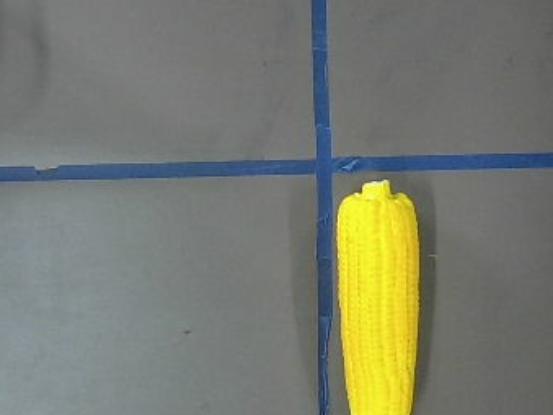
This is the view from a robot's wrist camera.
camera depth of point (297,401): 514 millimeters
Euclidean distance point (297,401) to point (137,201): 171 millimeters
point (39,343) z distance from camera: 511 millimeters
